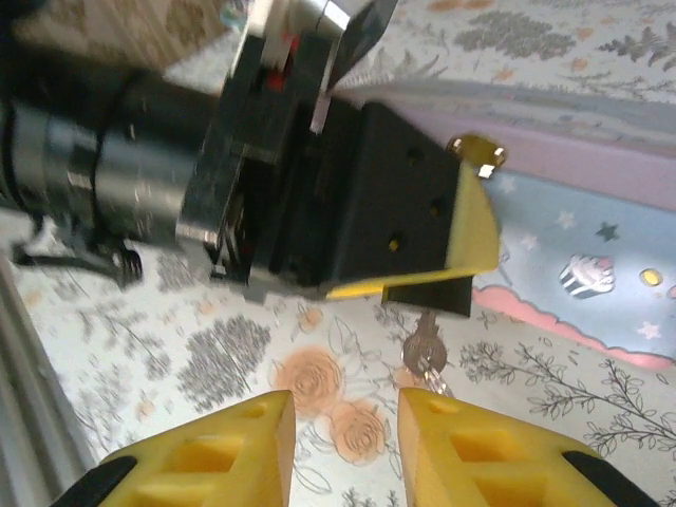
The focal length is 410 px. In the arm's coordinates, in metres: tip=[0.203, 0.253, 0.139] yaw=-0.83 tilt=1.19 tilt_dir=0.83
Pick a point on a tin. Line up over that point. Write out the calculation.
Tin: at (592, 243)
Where the gripper would land: below the picture
Gap right in the picture ≈ 0.081 m
Gap up in the picture ≈ 0.059 m
Picture right, in the arm's axes = (cos(yaw), sin(yaw)) = (cos(-0.83), sin(-0.83)) = (0.675, -0.738)
Picture up, in the arm's axes = (-sin(yaw), cos(yaw)) = (0.738, 0.675)
Move = gap right × picture right + gap up × picture up = 0.081 × (0.675, -0.738) + 0.059 × (0.738, 0.675) = (0.098, -0.020) m
Target = tip + move = (0.203, 0.253) + (0.098, -0.020) = (0.301, 0.233) m
Length of the move = √(0.098² + (-0.020)²) = 0.100 m
Already lined up (within 0.02 m)? 0.100 ≥ 0.02, so no
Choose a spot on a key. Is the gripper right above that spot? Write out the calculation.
Key: at (426, 354)
Where the gripper would land: below the picture
Gap right in the picture ≈ 0.018 m
Gap up in the picture ≈ 0.074 m
Picture right, in the arm's axes = (cos(yaw), sin(yaw)) = (cos(-0.83), sin(-0.83)) = (0.675, -0.738)
Picture up, in the arm's axes = (-sin(yaw), cos(yaw)) = (0.738, 0.675)
Move = gap right × picture right + gap up × picture up = 0.018 × (0.675, -0.738) + 0.074 × (0.738, 0.675) = (0.067, 0.037) m
Target = tip + move = (0.203, 0.253) + (0.067, 0.037) = (0.270, 0.290) m
Length of the move = √(0.067² + 0.037²) = 0.077 m
Lined up (within 0.02 m)? 0.077 ≥ 0.02, so no
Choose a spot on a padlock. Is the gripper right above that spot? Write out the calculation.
Padlock: at (475, 153)
Where the gripper would land: below the picture
Gap right in the picture ≈ 0.050 m
Gap up in the picture ≈ 0.094 m
Picture right, in the arm's axes = (cos(yaw), sin(yaw)) = (cos(-0.83), sin(-0.83)) = (0.675, -0.738)
Picture up, in the arm's axes = (-sin(yaw), cos(yaw)) = (0.738, 0.675)
Move = gap right × picture right + gap up × picture up = 0.050 × (0.675, -0.738) + 0.094 × (0.738, 0.675) = (0.103, 0.027) m
Target = tip + move = (0.203, 0.253) + (0.103, 0.027) = (0.306, 0.280) m
Length of the move = √(0.103² + 0.027²) = 0.106 m
Lined up (within 0.02 m)? 0.106 ≥ 0.02, so no
